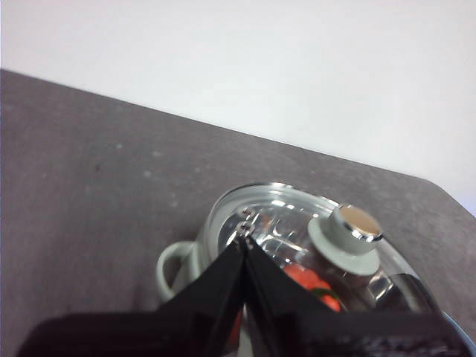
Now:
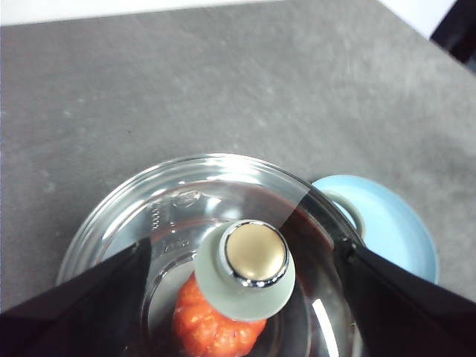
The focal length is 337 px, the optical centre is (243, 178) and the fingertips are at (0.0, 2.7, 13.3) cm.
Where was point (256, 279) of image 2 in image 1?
[365, 234]
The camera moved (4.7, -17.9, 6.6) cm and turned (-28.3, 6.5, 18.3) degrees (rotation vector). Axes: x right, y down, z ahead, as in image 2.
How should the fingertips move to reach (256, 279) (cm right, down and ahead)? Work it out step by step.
Match in image 1: (365, 234)
Lens distortion: small
Corrected for the turn = (365, 234) rotated by (28.3, -6.5, -18.3) degrees = (314, 29)
Parallax in y = 29 - 279 = -250 px
Pixels from centre = 29 - 178 = -149 px
Depth = (focal length * move down - pixels from centre * move ahead) / parallax = (337 * (-17.9) - (-149) * 6.6) / (-250) = (-6032.3 - (-983.4)) / (-250) = -5048.9 / (-250) = 20.2 cm
Right of the camera = (x - centre x) * depth / focal length = (256 - 243) * 20.2 / 337 = 0.8 cm
Down from the camera = (y - centre y) * depth / focal length = (279 - 178) * 20.2 / 337 = 6.1 cm
From the fingertips = (right, down, depth) - fingertips = (0.8, 6.1, 20.2) - (0.0, 2.7, 13.3) = (0.8, 3.4, 6.9) cm
Between the fingers? no
